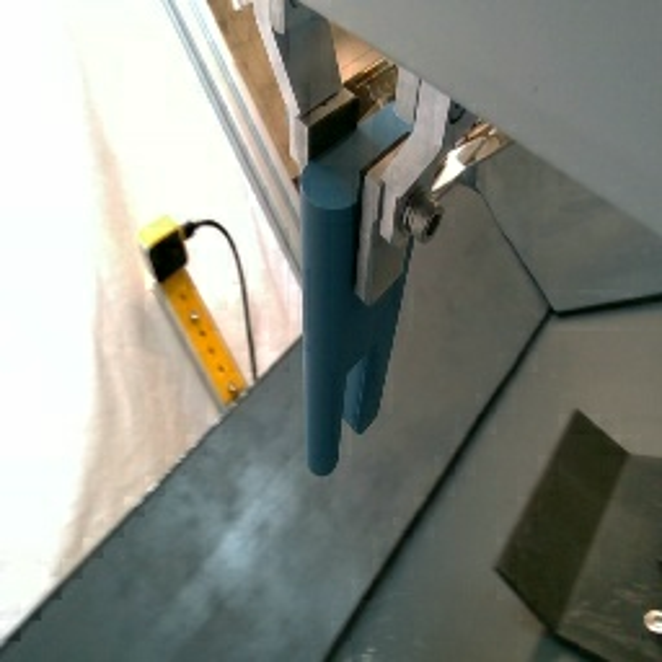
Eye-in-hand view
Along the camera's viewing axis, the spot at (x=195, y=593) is 35.3 cm out.
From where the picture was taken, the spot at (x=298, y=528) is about 37.6 cm away.
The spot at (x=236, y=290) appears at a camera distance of 55.7 cm.
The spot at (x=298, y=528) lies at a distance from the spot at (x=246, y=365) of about 23.0 cm.
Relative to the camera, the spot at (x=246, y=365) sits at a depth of 56.4 cm.
